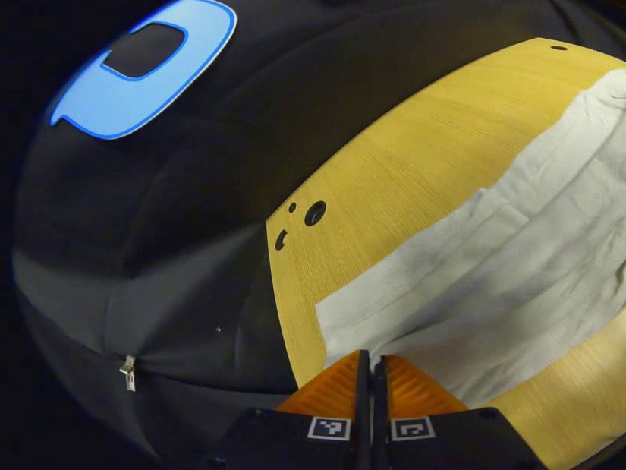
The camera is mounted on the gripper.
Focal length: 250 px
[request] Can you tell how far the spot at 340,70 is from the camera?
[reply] 36.7 centimeters
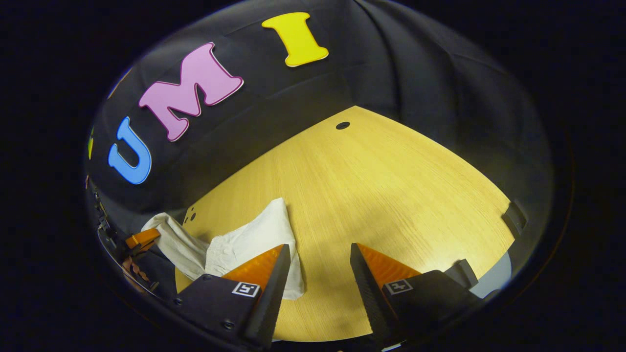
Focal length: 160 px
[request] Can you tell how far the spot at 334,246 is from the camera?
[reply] 26.9 centimeters
